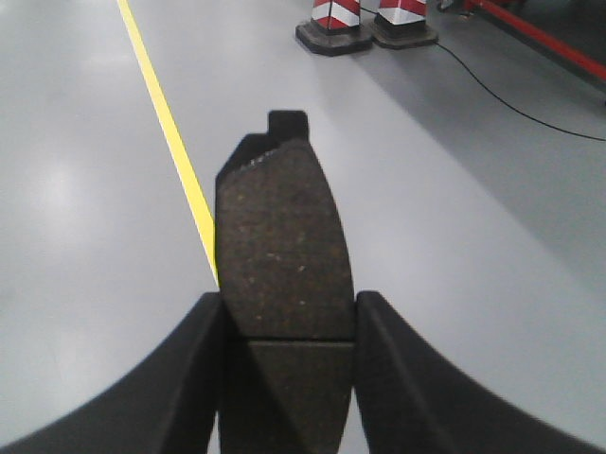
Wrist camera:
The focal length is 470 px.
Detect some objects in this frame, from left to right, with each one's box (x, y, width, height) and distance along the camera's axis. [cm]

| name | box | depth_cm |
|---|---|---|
| red white striped post | [295, 0, 77, 56] | 246.0 |
| red white striped post | [368, 0, 69, 49] | 254.3 |

